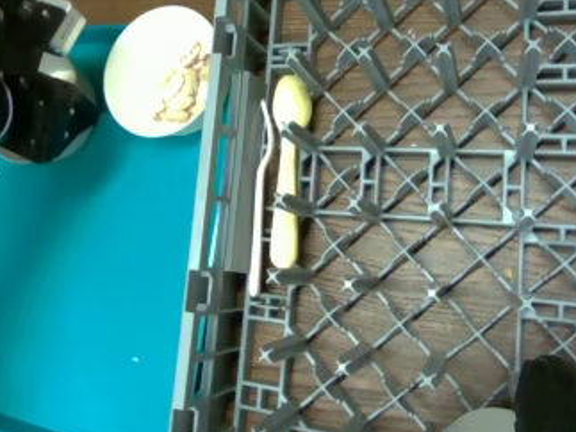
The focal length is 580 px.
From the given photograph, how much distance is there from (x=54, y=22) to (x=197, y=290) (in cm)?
23.9

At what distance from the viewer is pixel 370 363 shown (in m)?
0.45

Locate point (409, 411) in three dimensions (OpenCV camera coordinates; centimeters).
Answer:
(8.6, 13.9, 43.2)

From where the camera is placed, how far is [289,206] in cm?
41.7

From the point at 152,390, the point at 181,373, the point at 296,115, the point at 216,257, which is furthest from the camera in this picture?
the point at 152,390

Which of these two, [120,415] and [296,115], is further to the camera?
[120,415]

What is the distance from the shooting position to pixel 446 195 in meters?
0.44

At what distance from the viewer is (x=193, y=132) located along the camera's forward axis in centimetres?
52.8

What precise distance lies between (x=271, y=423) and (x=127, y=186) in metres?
0.26

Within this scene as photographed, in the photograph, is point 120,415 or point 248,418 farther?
point 120,415

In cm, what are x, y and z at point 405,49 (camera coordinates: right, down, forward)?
(9.4, -13.4, 46.5)

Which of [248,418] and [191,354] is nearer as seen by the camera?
[191,354]

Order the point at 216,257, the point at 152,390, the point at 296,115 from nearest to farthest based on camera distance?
the point at 216,257
the point at 296,115
the point at 152,390

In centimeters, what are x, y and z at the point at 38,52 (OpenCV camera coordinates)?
(-19.8, -12.9, 43.7)

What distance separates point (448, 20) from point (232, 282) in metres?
0.26

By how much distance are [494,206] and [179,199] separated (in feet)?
0.87

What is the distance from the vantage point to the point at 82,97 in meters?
0.51

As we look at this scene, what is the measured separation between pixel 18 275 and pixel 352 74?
1.260 feet

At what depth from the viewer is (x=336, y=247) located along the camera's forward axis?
0.46 meters

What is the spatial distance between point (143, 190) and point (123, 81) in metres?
0.11

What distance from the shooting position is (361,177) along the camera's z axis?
1.508ft

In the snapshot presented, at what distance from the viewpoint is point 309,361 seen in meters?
0.46

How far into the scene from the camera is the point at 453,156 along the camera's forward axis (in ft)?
1.45
